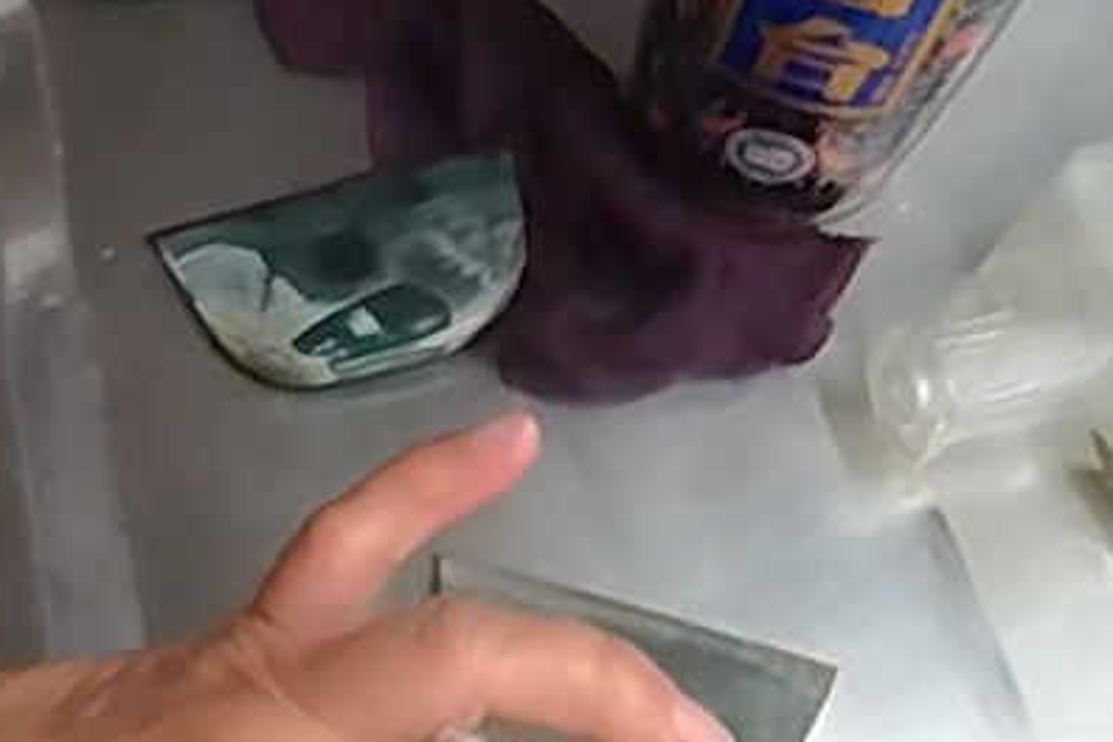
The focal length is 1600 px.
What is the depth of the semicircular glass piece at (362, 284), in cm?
40.6
